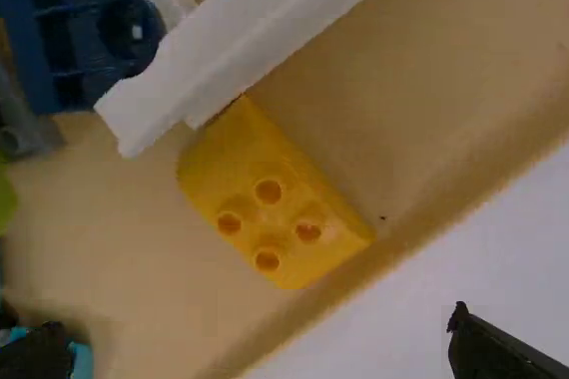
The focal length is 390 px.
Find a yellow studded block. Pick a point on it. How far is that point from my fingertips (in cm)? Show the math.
Where the fingertips would meet: pixel (260, 338), depth ≈ 9.5 cm
Yellow studded block: pixel (251, 183), depth ≈ 11.3 cm
Forward = object depth - fingertip depth = 11.3 - 9.5 = 1.8 cm
Right of the fingertips ≈ -0.3 cm
Down from the fingertips ≈ -3.9 cm
Straight-line distance = √(forward² + right² + down²) = √(1.8² + (-0.3)² + (-3.9)²) = 4.3 cm
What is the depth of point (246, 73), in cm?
9.5
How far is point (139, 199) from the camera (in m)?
0.144
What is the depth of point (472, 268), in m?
0.135
